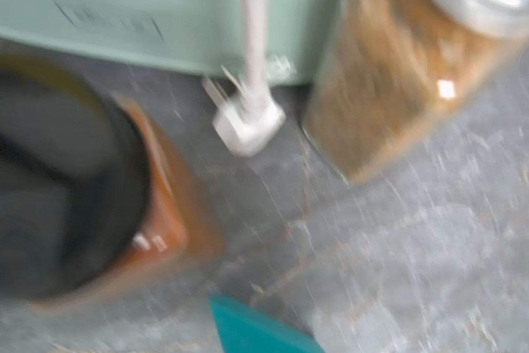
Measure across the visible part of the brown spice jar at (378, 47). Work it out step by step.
Physical size ≈ 4.3 cm
Endpoints: (342, 8), (443, 117)
Apparent size = sqrt((443 - 342)^2 + (117 - 8)^2) = 149 px
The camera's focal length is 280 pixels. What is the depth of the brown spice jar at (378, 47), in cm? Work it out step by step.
Depth = focal length * physical size / apparent size = 280 * 4.3 / 149 = 8.1 cm
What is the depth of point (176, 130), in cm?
15.6
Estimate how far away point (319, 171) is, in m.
0.162
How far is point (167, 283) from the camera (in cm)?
14.7
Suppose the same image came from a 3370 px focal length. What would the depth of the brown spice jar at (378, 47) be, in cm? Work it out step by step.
Depth = focal length * physical size / apparent size = 3370 * 4.3 / 149 = 97.3 cm
